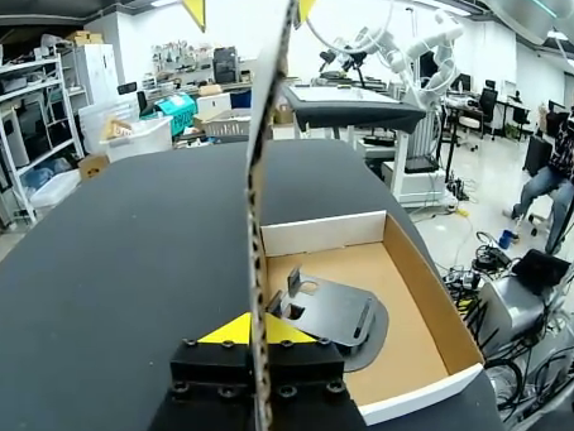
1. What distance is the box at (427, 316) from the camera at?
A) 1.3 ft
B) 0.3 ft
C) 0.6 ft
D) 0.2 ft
C
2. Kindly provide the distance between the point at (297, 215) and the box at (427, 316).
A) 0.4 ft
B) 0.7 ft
B
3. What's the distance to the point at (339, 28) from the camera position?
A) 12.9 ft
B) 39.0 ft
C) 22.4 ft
A
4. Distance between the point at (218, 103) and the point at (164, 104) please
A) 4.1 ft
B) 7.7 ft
B
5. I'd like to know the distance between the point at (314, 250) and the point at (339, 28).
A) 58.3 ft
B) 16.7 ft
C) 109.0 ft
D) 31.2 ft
B
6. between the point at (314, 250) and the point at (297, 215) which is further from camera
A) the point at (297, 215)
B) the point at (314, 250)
A
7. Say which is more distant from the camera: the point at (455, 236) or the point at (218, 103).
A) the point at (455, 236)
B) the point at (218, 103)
B
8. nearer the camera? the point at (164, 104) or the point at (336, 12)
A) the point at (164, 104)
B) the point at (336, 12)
A
